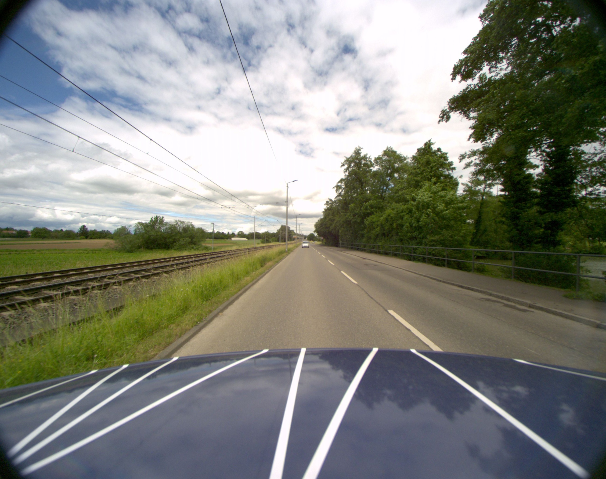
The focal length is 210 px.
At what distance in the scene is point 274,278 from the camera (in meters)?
9.65

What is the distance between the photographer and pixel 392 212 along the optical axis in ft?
63.8

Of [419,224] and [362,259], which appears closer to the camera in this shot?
[419,224]

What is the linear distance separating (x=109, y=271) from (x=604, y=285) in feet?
65.6

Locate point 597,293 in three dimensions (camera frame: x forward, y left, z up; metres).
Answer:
(10.40, -14.35, -2.52)

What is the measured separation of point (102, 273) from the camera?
1058 centimetres

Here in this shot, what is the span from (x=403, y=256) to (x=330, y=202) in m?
30.5

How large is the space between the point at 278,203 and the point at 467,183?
152ft

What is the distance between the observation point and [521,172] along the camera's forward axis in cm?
1257

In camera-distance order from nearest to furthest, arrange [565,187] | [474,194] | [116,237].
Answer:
[565,187] < [474,194] < [116,237]

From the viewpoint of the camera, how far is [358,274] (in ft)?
34.0

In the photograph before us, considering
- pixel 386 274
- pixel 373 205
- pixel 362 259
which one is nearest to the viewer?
pixel 386 274

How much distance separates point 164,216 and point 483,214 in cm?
7556

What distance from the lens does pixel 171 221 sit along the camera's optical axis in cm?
6060

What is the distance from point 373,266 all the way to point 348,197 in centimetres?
1934

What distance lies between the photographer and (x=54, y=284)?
8369 mm

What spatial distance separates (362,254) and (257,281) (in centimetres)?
1847

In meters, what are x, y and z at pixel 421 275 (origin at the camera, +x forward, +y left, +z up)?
(10.35, -5.71, -1.63)

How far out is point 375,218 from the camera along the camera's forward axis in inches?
991

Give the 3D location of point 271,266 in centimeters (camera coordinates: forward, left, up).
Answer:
(1318, 202, -154)

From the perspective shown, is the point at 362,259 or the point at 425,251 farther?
the point at 362,259

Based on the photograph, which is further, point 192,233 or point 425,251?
point 192,233

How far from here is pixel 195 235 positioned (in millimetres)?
61378
